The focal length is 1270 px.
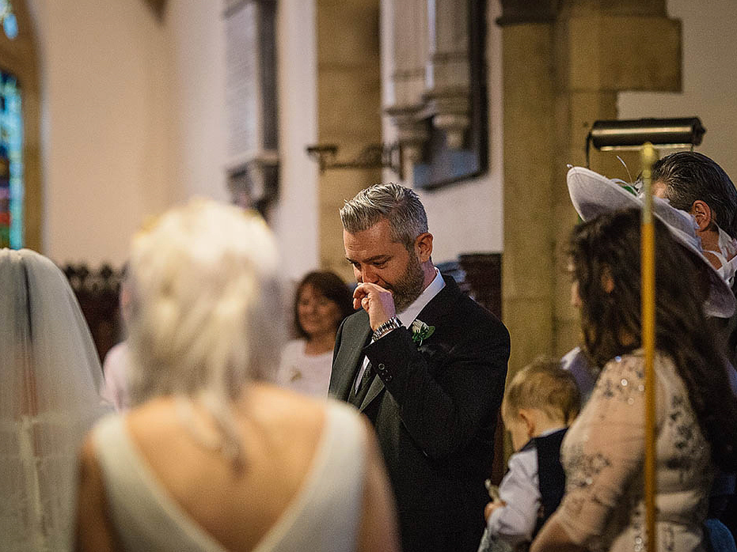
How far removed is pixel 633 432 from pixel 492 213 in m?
4.95

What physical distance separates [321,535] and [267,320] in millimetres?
357

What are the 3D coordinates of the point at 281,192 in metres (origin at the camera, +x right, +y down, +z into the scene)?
(-0.79, -0.76, 11.59)

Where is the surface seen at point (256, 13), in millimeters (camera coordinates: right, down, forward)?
(-1013, -2390, 11572)

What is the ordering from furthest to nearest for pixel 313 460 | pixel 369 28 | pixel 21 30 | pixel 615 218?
pixel 21 30
pixel 369 28
pixel 615 218
pixel 313 460

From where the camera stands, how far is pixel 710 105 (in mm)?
6407

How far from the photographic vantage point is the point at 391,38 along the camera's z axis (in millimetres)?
8998

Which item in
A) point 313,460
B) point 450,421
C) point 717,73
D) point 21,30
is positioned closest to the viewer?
point 313,460

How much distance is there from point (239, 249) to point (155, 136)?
13600 mm

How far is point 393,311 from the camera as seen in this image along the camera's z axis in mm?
3362

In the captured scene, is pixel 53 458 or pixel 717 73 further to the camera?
pixel 717 73

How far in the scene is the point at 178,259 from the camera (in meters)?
2.05

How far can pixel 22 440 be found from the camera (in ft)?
11.4

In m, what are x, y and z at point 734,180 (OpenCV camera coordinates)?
(1.81, -0.47, 6.25)

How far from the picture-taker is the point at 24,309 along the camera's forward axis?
3.53m

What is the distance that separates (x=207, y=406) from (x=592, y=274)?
95cm

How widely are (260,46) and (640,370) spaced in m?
9.49

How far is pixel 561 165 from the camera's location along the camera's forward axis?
674 centimetres

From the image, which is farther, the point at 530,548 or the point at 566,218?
the point at 566,218

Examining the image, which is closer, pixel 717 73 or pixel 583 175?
pixel 583 175

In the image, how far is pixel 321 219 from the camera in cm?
1023

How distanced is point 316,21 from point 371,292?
7.30 meters

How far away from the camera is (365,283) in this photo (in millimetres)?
3465
